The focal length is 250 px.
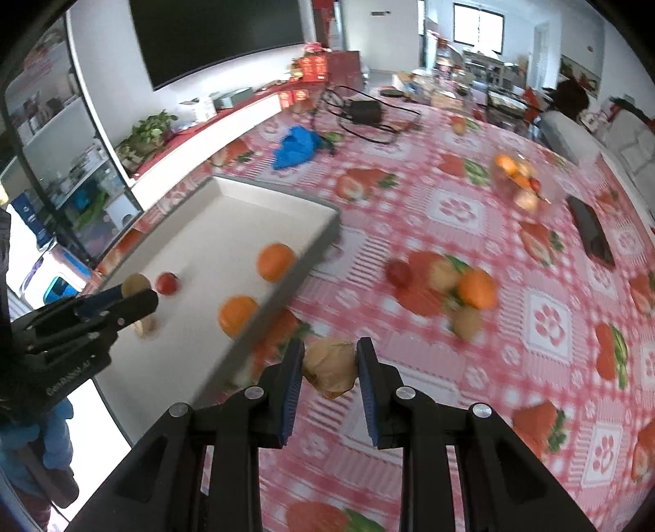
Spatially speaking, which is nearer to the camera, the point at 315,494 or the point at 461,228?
the point at 315,494

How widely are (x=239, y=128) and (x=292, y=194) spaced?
6.157ft

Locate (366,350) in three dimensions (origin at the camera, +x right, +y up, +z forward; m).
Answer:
(0.015, -0.030, 0.101)

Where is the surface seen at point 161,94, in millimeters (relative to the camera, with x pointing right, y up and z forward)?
(-1171, 1285, 1100)

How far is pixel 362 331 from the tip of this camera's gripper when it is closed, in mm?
76

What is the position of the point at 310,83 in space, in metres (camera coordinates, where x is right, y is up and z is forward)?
(-0.186, 1.850, 1.852)

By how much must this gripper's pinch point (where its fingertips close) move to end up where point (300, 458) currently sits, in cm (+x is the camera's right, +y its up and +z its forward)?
(-2.2, -9.1, 1.6)

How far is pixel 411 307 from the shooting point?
0.208 metres

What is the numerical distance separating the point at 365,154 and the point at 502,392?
1.202 feet

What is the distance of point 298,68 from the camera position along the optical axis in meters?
1.870

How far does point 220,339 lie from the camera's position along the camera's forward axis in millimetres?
202

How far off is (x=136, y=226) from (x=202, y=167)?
0.143 m

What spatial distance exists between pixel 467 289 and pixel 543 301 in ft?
0.365

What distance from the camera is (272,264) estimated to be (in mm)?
211

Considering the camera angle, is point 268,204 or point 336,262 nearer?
point 336,262

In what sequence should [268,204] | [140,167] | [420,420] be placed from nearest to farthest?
[420,420] → [268,204] → [140,167]

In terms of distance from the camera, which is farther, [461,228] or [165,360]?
[461,228]

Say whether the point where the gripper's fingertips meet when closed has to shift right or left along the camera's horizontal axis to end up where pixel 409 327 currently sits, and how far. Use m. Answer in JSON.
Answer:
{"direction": "right", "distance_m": 0.064}

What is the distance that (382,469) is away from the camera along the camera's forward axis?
5.36 inches

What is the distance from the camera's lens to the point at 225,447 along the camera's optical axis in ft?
0.165

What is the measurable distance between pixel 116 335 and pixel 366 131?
0.495 meters

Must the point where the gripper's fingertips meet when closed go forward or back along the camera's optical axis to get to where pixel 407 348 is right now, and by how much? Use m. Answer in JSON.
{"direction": "forward", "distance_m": 0.059}

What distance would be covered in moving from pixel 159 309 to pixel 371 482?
0.828 feet

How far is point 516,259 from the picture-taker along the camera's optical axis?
22.6 centimetres

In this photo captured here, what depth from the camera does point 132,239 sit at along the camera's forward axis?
0.267 metres

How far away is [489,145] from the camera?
0.388 meters

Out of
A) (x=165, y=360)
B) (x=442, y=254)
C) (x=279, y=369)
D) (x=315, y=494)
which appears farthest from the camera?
(x=442, y=254)
